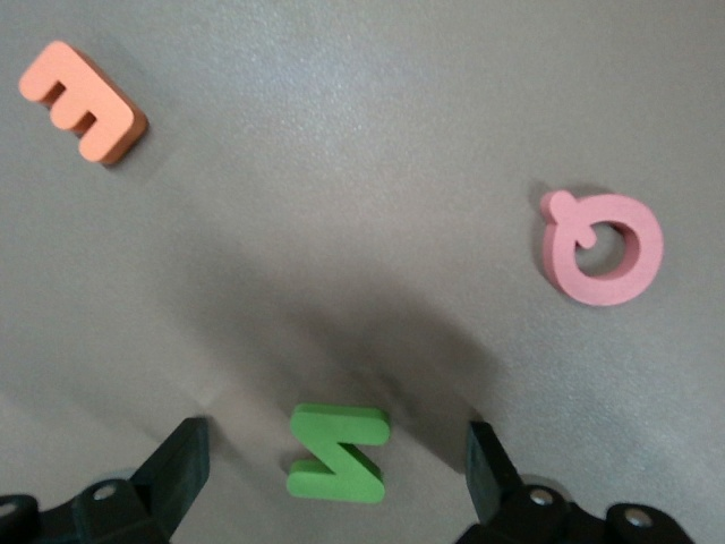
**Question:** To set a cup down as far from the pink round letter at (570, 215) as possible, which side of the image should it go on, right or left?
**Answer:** left

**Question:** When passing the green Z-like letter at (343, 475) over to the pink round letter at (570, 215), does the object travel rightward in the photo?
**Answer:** yes

